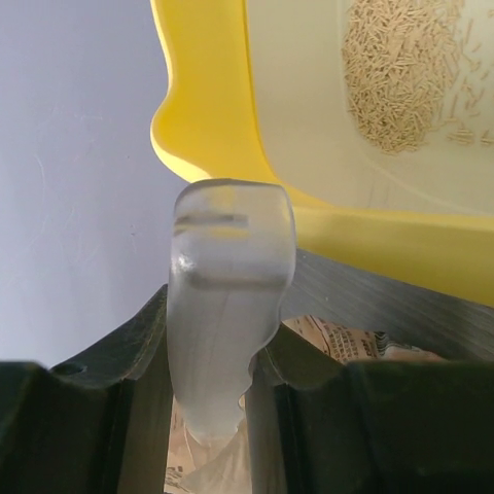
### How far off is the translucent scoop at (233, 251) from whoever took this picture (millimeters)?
Maybe 87 mm.

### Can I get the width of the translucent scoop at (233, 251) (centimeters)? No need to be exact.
I'd put it at 3 cm.

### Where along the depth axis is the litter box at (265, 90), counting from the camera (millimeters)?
It's 293 mm away.

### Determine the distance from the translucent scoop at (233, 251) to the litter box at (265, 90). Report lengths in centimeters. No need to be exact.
roughly 24 cm

